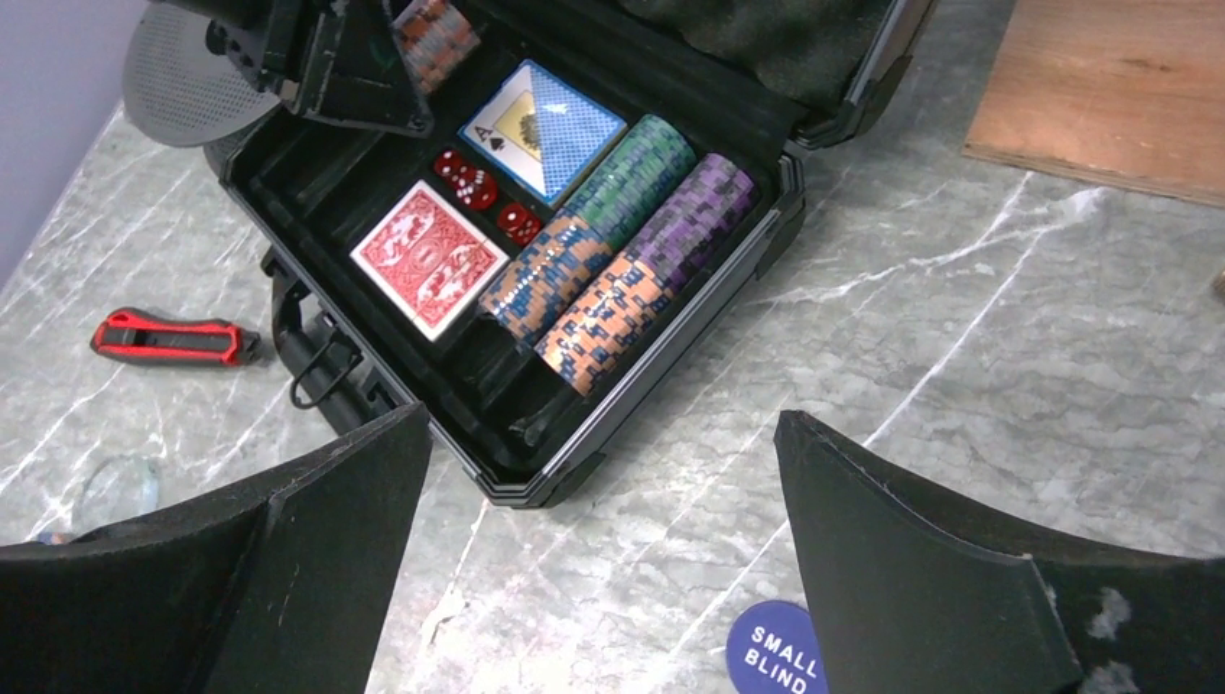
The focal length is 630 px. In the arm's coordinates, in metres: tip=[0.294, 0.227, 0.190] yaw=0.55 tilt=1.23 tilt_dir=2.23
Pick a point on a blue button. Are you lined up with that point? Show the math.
Blue button: at (772, 655)
Going straight down, the gripper lands at: (724, 499)
Gap right in the image ≈ 0.018 m
Gap up in the image ≈ -0.070 m
Image right, in the arm's axes = (cos(yaw), sin(yaw)) = (cos(0.55), sin(0.55)) = (0.853, 0.523)
Image up, in the arm's axes = (-sin(yaw), cos(yaw)) = (-0.523, 0.853)
Move = gap right × image right + gap up × image up = 0.018 × (0.853, 0.523) + (-0.070) × (-0.523, 0.853) = (0.052, -0.050) m
Goal = tip + move = (0.294, 0.227) + (0.052, -0.050) = (0.346, 0.177) m
Distance to move = √(0.052² + (-0.050)²) = 0.072 m
Lined up (within 0.02 m)? 0.072 ≥ 0.02, so no
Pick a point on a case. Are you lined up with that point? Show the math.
Case: at (679, 340)
Going straight down, the gripper lands at: (724, 499)
Gap right in the image ≈ -0.010 m
Gap up in the image ≈ 0.070 m
Image right, in the arm's axes = (cos(yaw), sin(yaw)) = (cos(0.55), sin(0.55)) = (0.853, 0.523)
Image up, in the arm's axes = (-sin(yaw), cos(yaw)) = (-0.523, 0.853)
Move = gap right × image right + gap up × image up = -0.010 × (0.853, 0.523) + 0.070 × (-0.523, 0.853) = (-0.045, 0.054) m
Goal = tip + move = (0.294, 0.227) + (-0.045, 0.054) = (0.249, 0.281) m
Distance to move = √((-0.045)² + 0.054²) = 0.070 m
Lined up (within 0.02 m)? 0.070 ≥ 0.02, so no
